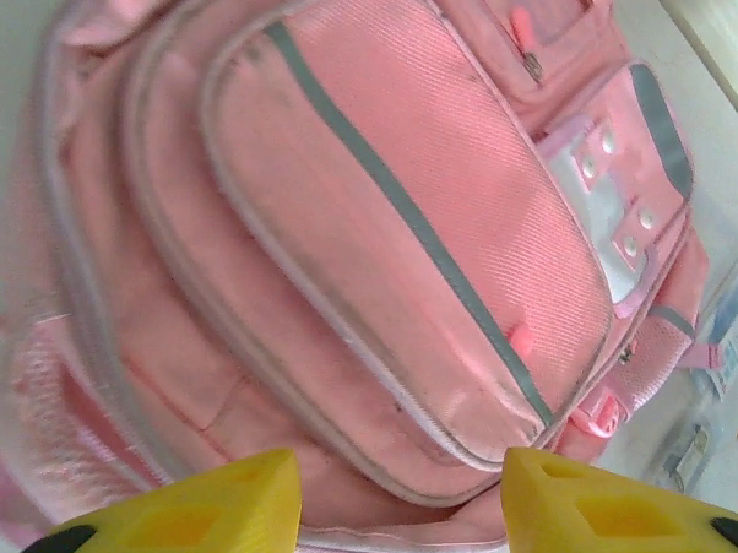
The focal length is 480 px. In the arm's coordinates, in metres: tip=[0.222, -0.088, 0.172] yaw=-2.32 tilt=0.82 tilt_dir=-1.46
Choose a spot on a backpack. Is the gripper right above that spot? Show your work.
Backpack: pixel (380, 238)
Going straight down, the gripper lands at: (246, 416)
Error right in the picture ≈ 0.043 m
Error up in the picture ≈ 0.067 m
Picture right, in the arm's axes = (cos(yaw), sin(yaw)) = (cos(-2.32), sin(-2.32)) = (-0.681, -0.732)
Picture up, in the arm's axes = (-sin(yaw), cos(yaw)) = (0.732, -0.681)
Move = error right × picture right + error up × picture up = 0.043 × (-0.681, -0.732) + 0.067 × (0.732, -0.681) = (0.020, -0.077) m
Target = tip + move = (0.222, -0.088) + (0.020, -0.077) = (0.242, -0.165) m
Length of the move = √(0.020² + (-0.077)²) = 0.080 m
Lined up (within 0.02 m)? 0.080 ≥ 0.02, so no
